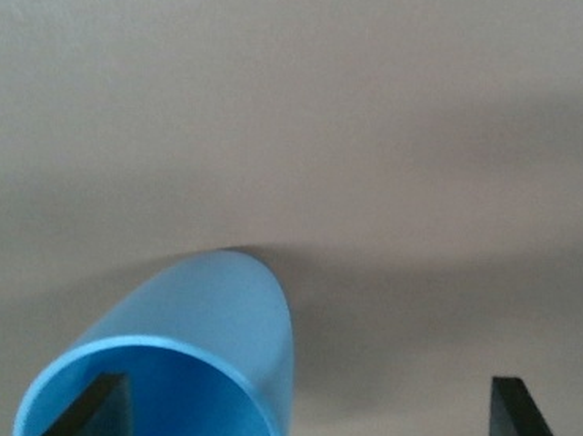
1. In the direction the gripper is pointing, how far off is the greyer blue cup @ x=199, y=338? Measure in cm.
0.9 centimetres.
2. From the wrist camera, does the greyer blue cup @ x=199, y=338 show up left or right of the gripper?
Left.
